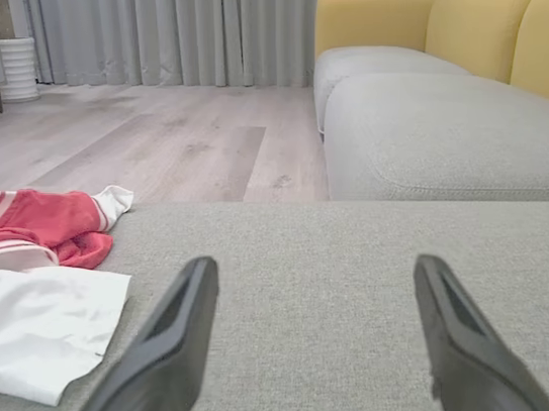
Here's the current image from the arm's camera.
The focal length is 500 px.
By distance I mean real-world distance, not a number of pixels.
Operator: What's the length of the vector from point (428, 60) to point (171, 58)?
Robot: 2.24 meters
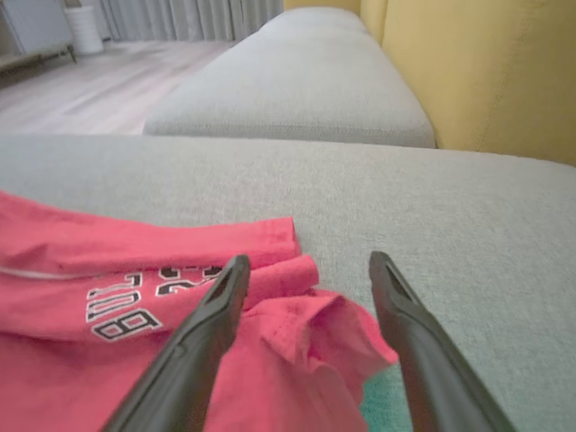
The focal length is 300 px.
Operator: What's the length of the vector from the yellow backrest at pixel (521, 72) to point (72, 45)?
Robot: 3.36 meters
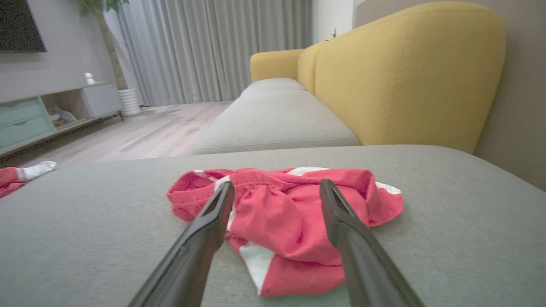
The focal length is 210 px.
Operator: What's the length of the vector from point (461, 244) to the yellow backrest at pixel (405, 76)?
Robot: 0.46 meters
